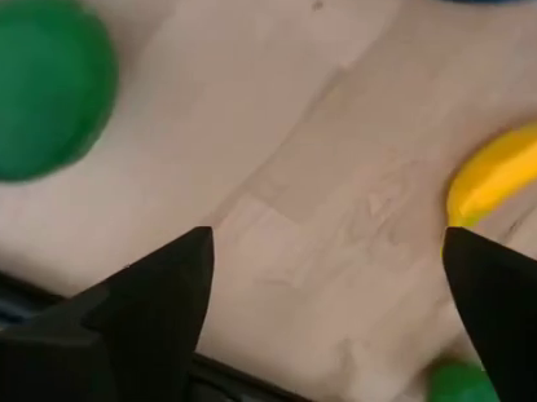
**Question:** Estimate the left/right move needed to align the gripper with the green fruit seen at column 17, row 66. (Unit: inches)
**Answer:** Something like 4 in left.

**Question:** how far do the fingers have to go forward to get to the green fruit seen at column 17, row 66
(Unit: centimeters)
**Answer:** Estimated 6 cm.

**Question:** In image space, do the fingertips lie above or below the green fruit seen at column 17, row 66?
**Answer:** The fingertips appear below the green fruit seen at column 17, row 66 in the photo.

